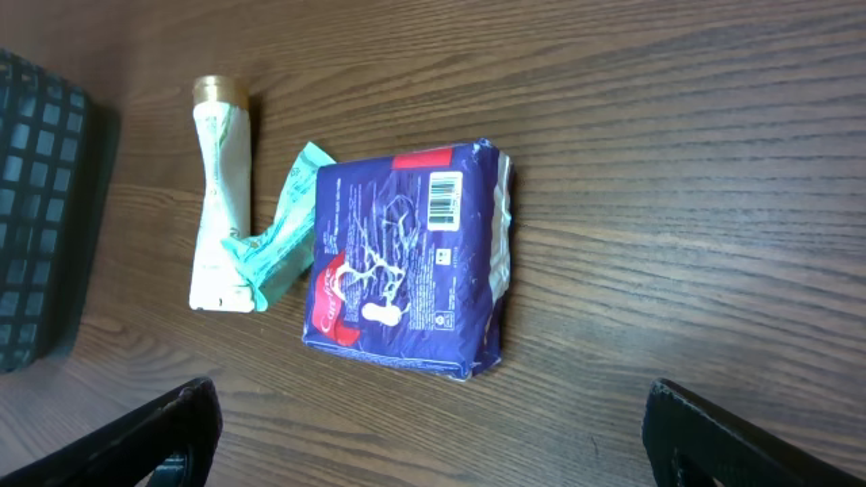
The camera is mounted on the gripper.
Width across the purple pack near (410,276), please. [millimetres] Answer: Best guess: 124 millimetres.
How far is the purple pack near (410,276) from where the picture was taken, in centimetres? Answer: 24.6 centimetres.
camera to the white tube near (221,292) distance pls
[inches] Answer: Close to 14.0 inches.
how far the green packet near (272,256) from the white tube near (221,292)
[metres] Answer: It comes to 0.062 metres.
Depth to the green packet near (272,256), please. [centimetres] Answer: 33.3 centimetres from the camera.
